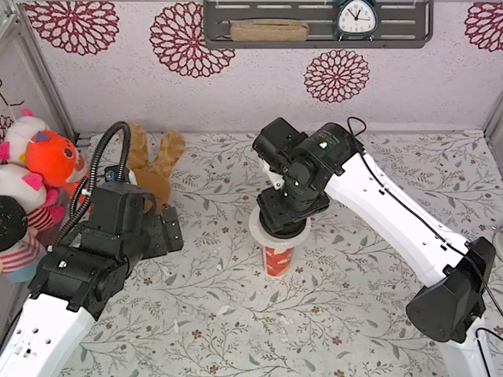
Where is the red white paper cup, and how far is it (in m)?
(278, 263), 0.899 m
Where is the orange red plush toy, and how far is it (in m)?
(43, 152), 0.884 m
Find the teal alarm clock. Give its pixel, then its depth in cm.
(356, 16), 91.5 cm
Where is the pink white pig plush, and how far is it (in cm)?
(39, 202), 88.7 cm
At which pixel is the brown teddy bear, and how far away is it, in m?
(154, 169), 1.054 m
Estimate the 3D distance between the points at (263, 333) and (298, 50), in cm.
66.9
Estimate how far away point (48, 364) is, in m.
0.442
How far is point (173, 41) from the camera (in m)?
1.061
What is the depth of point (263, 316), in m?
0.910
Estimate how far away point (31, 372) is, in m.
0.426
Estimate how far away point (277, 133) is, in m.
0.654
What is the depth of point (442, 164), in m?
1.175
